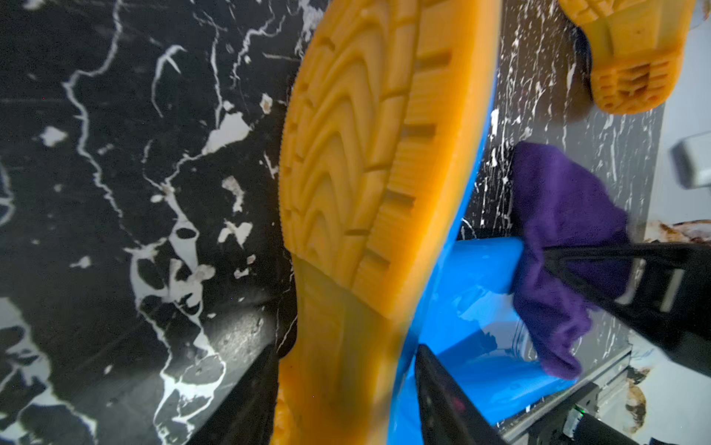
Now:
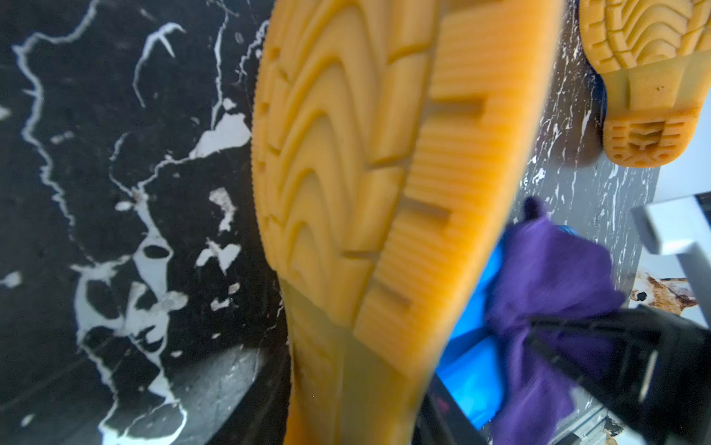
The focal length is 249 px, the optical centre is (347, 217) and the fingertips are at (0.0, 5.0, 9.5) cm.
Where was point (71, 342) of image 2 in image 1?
[131, 308]
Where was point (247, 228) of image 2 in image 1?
[256, 209]
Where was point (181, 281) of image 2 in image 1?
[208, 256]
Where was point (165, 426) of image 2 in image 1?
[210, 374]
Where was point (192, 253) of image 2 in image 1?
[213, 232]
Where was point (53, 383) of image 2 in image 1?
[122, 341]
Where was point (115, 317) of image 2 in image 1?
[161, 288]
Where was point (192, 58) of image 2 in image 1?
[194, 72]
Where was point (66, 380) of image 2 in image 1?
[132, 338]
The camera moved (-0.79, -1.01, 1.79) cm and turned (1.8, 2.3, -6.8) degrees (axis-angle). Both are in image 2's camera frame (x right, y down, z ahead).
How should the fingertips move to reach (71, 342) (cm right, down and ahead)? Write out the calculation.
In image 1: (131, 308)
Lens distortion: small
Without the rotation = (131, 308) rotated by (-1.8, -2.3, 6.8) degrees = (100, 292)
Shift in y = 292 - 342 = -50 px
Pixels from centre = 292 - 217 = 75 px
Depth = (focal length * move down - pixels from centre * move ahead) / shift = (249 * (-1.01) - 75 * 1.79) / (-50) = (-251.49 - 134.25) / (-50) = -385.74 / (-50) = 7.7 cm
Right of the camera ~ -8.6 cm
Down from the camera ~ 3.6 cm
Offset = (right, down, depth) - fingertips = (-8.6, 3.6, 7.7) - (0.0, 5.0, 9.5) = (-8.6, -1.4, -1.8) cm
Between the fingers? no
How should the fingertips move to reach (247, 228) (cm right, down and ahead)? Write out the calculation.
In image 1: (256, 209)
Lens distortion: small
Without the rotation = (256, 209) rotated by (-1.8, -2.3, 6.8) degrees = (246, 205)
Shift in y = 205 - 228 = -23 px
Pixels from centre = 205 - 217 = -12 px
Depth = (focal length * move down - pixels from centre * move ahead) / shift = (249 * (-1.01) - (-12) * 1.79) / (-23) = (-251.49 - (-21.48)) / (-23) = -230.01 / (-23) = 10.0 cm
Right of the camera = (x - centre x) * depth / focal length = (247 - 347) * 10.0 / 249 = -4.0 cm
Down from the camera = (y - centre y) * depth / focal length = (228 - 217) * 10.0 / 249 = 0.4 cm
Offset = (right, down, depth) - fingertips = (-4.0, 0.4, 10.0) - (0.0, 5.0, 9.5) = (-4.0, -4.6, 0.5) cm
Between the fingers? no
